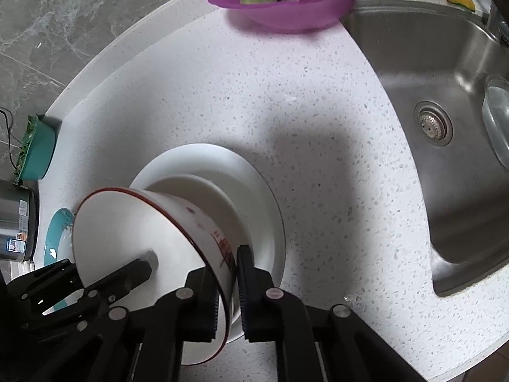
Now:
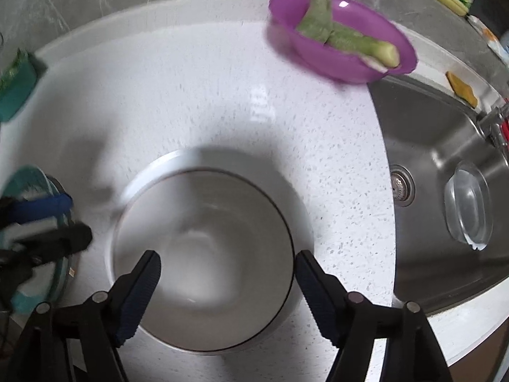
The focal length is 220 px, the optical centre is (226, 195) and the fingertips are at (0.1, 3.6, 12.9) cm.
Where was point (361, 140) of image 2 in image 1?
[349, 83]
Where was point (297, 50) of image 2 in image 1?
[254, 20]
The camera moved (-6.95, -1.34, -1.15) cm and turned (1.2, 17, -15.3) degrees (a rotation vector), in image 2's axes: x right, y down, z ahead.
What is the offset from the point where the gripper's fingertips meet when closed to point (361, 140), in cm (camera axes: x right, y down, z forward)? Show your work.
Match in image 1: (349, 83)
Lens distortion: large, but it mostly cancels out here
Corrected for the turn = (349, 83) rotated by (-1.2, -17, 15.3) degrees = (294, 125)
Parallax in x = 294 - 361 = -67 px
Pixels from centre = 294 - 226 = 68 px
Depth = (focal length * move right - pixels from centre * move ahead) / parallax = (220 * (-6.95) - 68 * (-1.15)) / (-67) = (-1529 - (-78.2)) / (-67) = -1450.8 / (-67) = 21.7 cm
Right of the camera ≈ 15.9 cm
Down from the camera ≈ -6.4 cm
From the fingertips = (right, down, depth) - fingertips = (15.9, -6.4, 21.7) - (0.1, 3.6, 12.9) = (15.8, -10.0, 8.8) cm
If I closed now, would that point be between the fingertips? no
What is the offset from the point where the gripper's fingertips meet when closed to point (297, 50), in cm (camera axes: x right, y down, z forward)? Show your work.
Match in image 1: (254, 20)
Lens distortion: large, but it mostly cancels out here
Corrected for the turn = (254, 20) rotated by (-1.2, -17, 15.3) degrees = (232, 36)
Parallax in x = 232 - 297 = -65 px
Pixels from centre = 232 - 226 = 6 px
Depth = (focal length * move right - pixels from centre * move ahead) / parallax = (220 * (-6.95) - 6 * (-1.15)) / (-65) = (-1529 - (-6.9)) / (-65) = -1522.1 / (-65) = 23.4 cm
Right of the camera ≈ 9.5 cm
Down from the camera ≈ -19.2 cm
From the fingertips = (right, down, depth) - fingertips = (9.5, -19.2, 23.4) - (0.1, 3.6, 12.9) = (9.4, -22.8, 10.5) cm
If I closed now, would that point be between the fingertips? no
